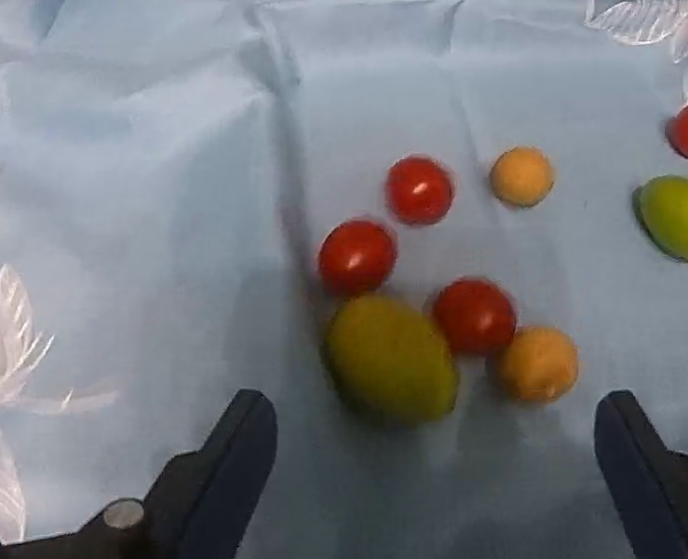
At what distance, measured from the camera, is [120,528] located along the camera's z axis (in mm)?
75

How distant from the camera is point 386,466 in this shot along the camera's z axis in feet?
0.559

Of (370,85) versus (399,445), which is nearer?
(399,445)

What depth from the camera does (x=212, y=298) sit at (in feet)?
0.639

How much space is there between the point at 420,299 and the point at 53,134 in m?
0.179

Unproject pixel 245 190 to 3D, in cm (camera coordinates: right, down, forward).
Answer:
(-3.5, -3.1, 19.9)

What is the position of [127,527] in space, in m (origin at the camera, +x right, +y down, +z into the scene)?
(-0.033, 0.036, 0.075)

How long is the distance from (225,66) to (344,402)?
14.2 centimetres

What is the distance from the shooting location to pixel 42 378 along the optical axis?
0.180 meters

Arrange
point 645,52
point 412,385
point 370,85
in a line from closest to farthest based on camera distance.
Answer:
point 412,385 → point 370,85 → point 645,52

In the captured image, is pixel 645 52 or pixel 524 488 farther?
pixel 645 52

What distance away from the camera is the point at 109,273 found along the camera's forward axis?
0.668 feet

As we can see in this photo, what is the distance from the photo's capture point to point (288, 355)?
18.2 centimetres

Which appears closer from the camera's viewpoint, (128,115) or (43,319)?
(43,319)

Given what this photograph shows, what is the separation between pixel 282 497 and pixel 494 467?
2.65 inches

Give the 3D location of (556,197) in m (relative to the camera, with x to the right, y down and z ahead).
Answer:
(0.093, -0.036, 0.238)

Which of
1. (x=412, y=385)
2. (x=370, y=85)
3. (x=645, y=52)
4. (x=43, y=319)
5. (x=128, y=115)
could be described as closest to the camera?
(x=412, y=385)

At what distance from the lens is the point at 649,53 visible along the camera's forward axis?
29.3 centimetres

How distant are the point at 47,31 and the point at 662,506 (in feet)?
1.140

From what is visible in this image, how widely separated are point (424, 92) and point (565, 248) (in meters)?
0.107

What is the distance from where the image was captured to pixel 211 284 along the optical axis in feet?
0.645

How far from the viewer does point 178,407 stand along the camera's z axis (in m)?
0.178

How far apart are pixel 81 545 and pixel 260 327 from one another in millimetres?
116
